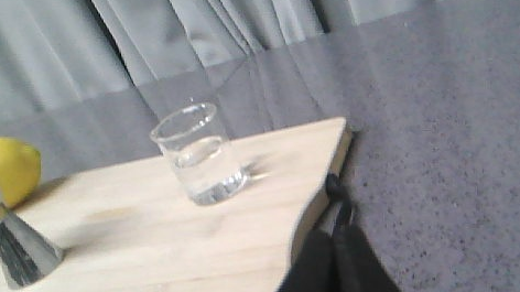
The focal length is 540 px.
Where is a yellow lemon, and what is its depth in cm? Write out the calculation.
Position in the image: (14, 158)
Endpoints: (9, 138), (27, 195)
Size in the image = √((27 − 9)² + (195 − 138)²) = 60 px
True size ≈ 5.5 cm
Distance = focal length × true size ÷ size in the image = 540 × 5.5 ÷ 60 = 49.5 cm
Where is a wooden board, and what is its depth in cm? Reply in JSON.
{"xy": [163, 277], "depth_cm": 32.2}
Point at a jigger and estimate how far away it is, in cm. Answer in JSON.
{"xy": [29, 257], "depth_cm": 36.9}
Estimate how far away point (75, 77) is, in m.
0.87
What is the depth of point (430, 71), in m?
0.51
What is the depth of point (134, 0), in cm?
78.6
